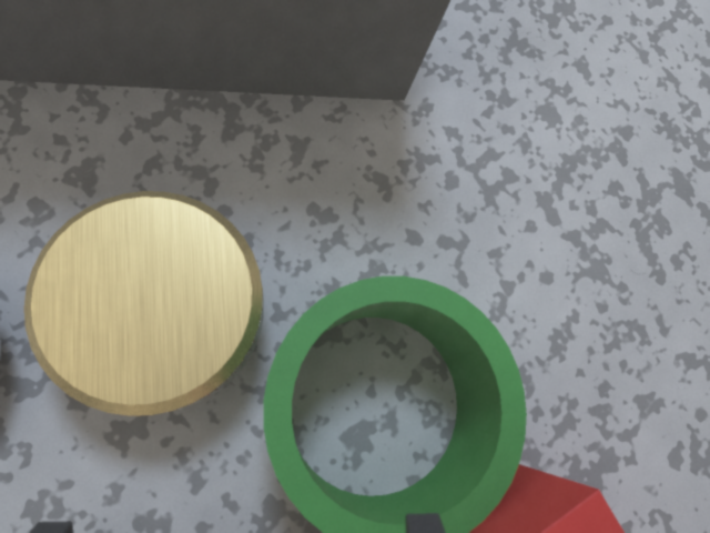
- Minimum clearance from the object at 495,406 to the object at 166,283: 0.010 metres
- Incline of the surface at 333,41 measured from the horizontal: 90 degrees
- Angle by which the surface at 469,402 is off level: 90 degrees
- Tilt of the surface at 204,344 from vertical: 90 degrees
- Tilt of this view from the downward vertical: 16 degrees
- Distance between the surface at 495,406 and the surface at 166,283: 0.131 metres
